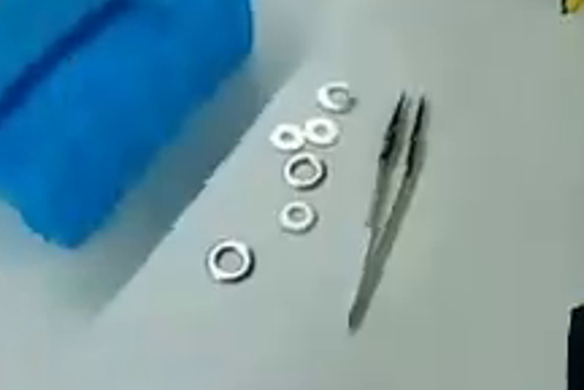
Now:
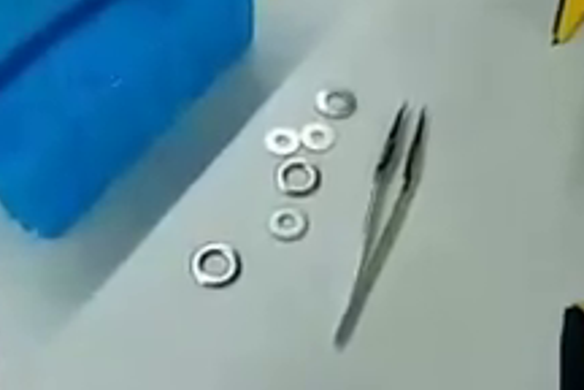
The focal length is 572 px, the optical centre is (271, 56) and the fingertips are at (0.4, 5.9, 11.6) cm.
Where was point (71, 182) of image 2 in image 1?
[86, 193]
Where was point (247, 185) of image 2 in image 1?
[256, 183]
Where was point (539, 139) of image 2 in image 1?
[543, 113]
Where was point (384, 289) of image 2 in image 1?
[393, 275]
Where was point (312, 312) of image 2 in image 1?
[323, 303]
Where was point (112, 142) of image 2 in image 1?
[121, 152]
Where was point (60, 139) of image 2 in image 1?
[69, 153]
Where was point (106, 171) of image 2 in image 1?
[119, 180]
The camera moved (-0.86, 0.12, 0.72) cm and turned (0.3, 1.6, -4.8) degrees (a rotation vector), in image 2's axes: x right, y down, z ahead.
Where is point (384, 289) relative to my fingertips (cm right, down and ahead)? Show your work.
Match in image 1: (393, 275)
Lens distortion: significant, but it mostly cancels in the depth
Corrected for the turn = (393, 275) rotated by (-0.3, -1.6, 4.8) degrees = (358, 286)
Parallax in x = 358 − 384 = -26 px
Pixels from centre = 358 − 271 = 87 px
Depth = (focal length × move right − pixels from centre × move ahead) ÷ parallax = (572 × (-0.86) − 87 × 0.72) ÷ (-26) = (-491.92 − 62.64) ÷ (-26) = -554.56 ÷ (-26) = 21.3 cm
Right of the camera ≈ 4.5 cm
Down from the camera ≈ 9.3 cm
From the fingertips = (right, down, depth) − fingertips = (4.5, 9.3, 21.3) − (0.4, 5.9, 11.6) = (4.1, 3.4, 9.7) cm
Between the fingers? no
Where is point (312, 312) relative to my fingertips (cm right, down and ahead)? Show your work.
Match in image 1: (323, 303)
Lens distortion: significant, but it mostly cancels in the depth
Corrected for the turn = (323, 303) rotated by (-0.3, -1.6, 4.8) degrees = (286, 309)
Parallax in x = 286 − 312 = -26 px
Pixels from centre = 286 − 271 = 15 px
Depth = (focal length × move right − pixels from centre × move ahead) ÷ parallax = (572 × (-0.86) − 15 × 0.72) ÷ (-26) = (-491.92 − 10.8) ÷ (-26) = -502.72 ÷ (-26) = 19.3 cm
Right of the camera ≈ 1.5 cm
Down from the camera ≈ 9.3 cm
From the fingertips = (right, down, depth) − fingertips = (1.5, 9.3, 19.3) − (0.4, 5.9, 11.6) = (1.1, 3.4, 7.7) cm
Between the fingers? no
